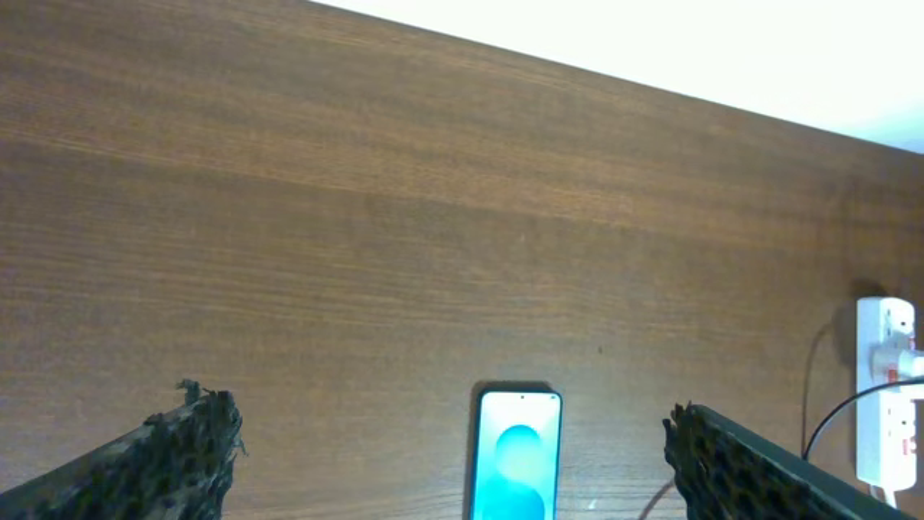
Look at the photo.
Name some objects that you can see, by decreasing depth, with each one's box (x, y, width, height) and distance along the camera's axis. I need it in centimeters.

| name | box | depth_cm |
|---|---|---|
| white power strip | [856, 298, 64, 193] | 50.6 |
| smartphone | [469, 390, 94, 130] | 39.4 |

